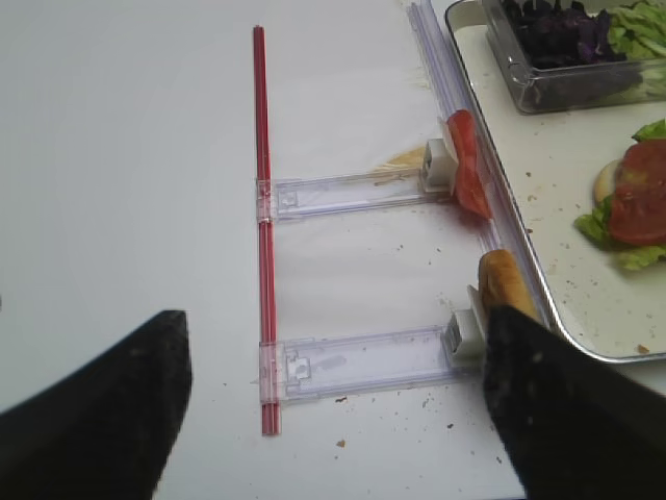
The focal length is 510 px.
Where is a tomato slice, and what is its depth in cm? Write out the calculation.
Location: (468, 192)
Opposite edges: (455, 113), (474, 212)
Apparent size = √((474 - 455)² + (212 - 113)²) = 101 px
Physical size ≈ 7.7 cm
Depth = focal length × physical size / apparent size = 510 × 7.7 / 101 = 38.9 cm
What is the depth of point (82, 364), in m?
0.342
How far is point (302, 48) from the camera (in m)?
0.511
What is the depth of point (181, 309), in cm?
35.9
